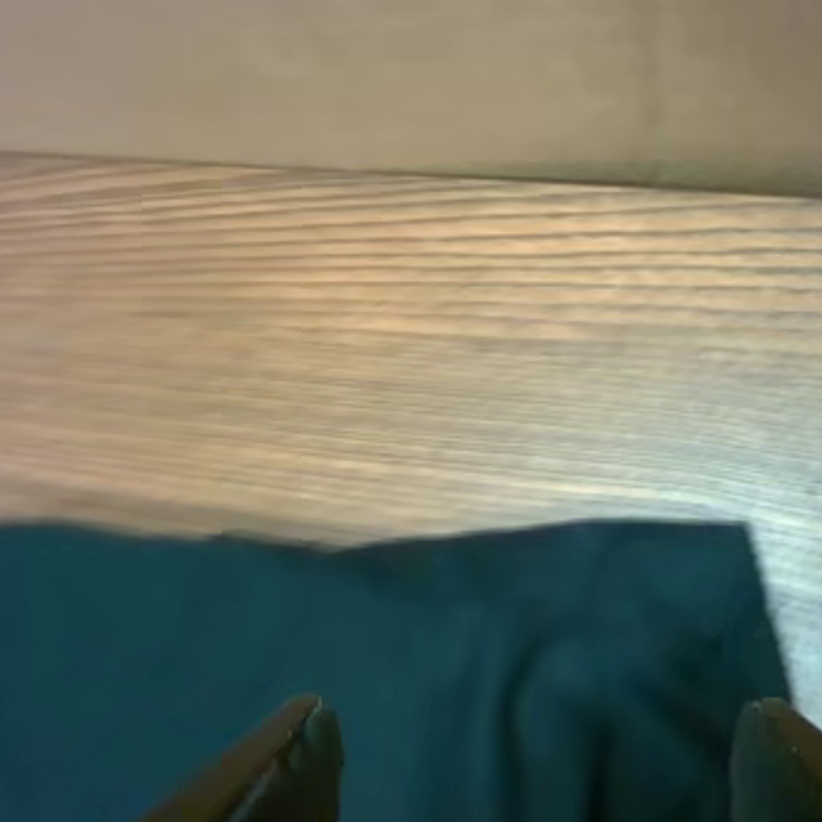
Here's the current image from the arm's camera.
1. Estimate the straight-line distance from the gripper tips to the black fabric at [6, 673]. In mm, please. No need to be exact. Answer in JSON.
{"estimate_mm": 317}
